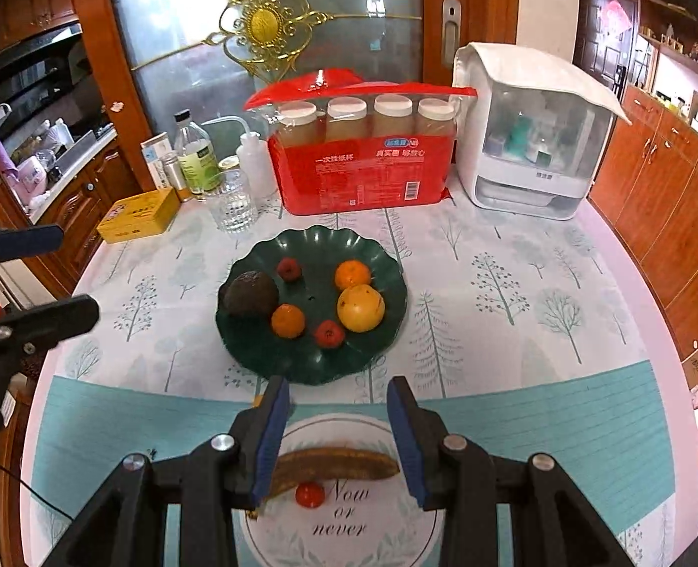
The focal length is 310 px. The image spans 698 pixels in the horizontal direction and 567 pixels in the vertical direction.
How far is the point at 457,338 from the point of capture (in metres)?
0.35

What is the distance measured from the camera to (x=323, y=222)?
49.9 cm

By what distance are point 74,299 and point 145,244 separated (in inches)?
20.12

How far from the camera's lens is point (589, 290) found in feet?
1.27

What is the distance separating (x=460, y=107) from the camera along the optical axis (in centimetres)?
39.7

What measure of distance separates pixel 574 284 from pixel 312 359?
0.42 meters

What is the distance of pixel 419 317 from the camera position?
0.38 metres

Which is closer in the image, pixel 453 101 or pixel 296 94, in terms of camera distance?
pixel 296 94

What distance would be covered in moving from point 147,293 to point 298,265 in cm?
26.3

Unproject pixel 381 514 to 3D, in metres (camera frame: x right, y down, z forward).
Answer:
(0.033, 0.220, 0.232)

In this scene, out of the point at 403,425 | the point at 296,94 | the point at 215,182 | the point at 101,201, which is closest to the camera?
the point at 403,425

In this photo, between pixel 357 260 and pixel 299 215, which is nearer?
pixel 357 260

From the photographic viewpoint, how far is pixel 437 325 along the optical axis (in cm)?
36.6

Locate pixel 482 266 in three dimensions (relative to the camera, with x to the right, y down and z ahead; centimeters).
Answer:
(19.8, -2.7, 42.5)

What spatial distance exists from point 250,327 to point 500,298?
1.094ft

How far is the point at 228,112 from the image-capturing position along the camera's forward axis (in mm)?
547

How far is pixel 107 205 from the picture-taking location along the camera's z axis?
1252 millimetres
